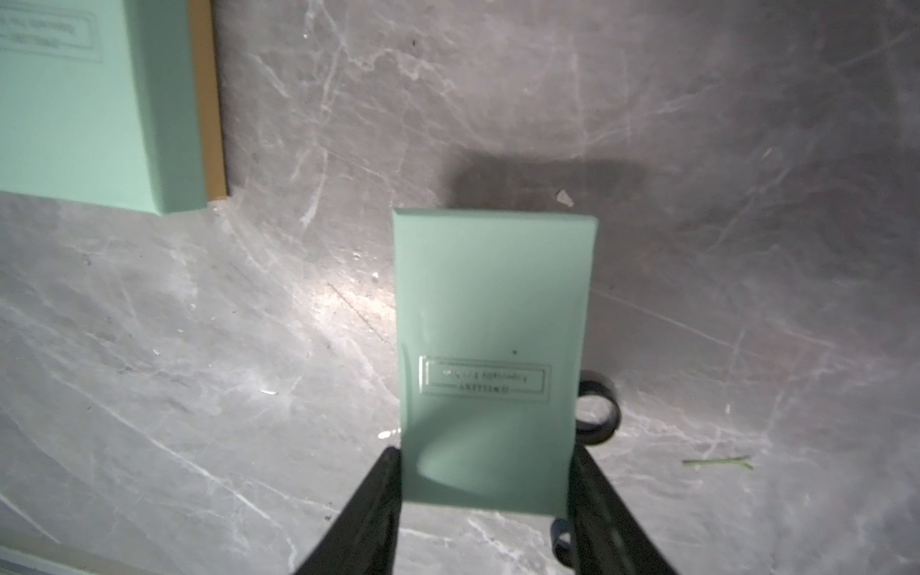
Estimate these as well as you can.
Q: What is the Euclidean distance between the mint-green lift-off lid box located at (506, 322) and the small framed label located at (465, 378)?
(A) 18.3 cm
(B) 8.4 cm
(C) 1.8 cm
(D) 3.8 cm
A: (C) 1.8 cm
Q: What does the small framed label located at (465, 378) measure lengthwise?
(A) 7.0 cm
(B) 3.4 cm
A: (B) 3.4 cm
